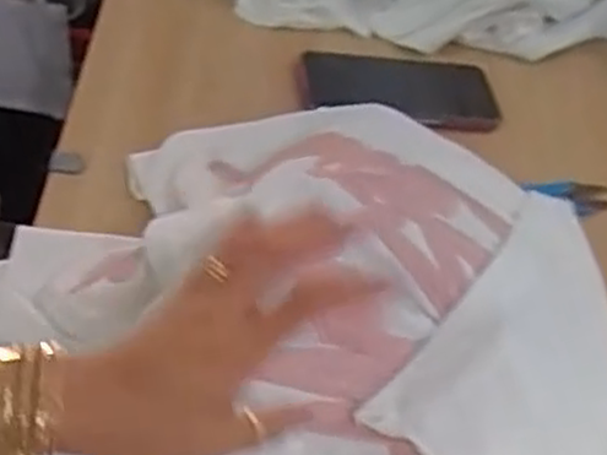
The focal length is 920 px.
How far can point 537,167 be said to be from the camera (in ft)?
2.415

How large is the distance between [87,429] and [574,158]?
49.3 centimetres

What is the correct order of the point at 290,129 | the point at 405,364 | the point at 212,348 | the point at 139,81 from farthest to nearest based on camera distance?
the point at 139,81 → the point at 290,129 → the point at 405,364 → the point at 212,348

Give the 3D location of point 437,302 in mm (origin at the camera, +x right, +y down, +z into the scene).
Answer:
(76, 43, 530)

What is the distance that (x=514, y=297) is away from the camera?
532 mm

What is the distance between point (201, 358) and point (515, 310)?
0.210 m

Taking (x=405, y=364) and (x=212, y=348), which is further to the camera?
(x=405, y=364)

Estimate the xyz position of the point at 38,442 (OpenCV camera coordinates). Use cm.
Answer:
(-11.7, 9.5, 39.9)

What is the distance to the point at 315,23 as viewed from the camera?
0.809 m

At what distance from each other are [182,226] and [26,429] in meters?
0.167

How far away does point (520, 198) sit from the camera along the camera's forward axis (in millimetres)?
587

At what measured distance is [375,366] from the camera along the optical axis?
53.2 cm

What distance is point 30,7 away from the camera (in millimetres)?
1076

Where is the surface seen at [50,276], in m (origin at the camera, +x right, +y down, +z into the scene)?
(-0.158, 0.031, 0.564)

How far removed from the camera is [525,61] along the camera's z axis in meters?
0.826

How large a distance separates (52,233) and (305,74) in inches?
11.06

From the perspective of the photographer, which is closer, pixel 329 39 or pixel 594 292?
pixel 594 292

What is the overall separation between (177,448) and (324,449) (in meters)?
0.120

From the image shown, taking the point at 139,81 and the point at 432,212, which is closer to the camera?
the point at 432,212

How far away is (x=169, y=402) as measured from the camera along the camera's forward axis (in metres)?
0.395

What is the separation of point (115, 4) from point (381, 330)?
0.422m

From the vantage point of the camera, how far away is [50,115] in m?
0.962

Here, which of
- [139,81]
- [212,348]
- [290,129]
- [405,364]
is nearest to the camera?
[212,348]
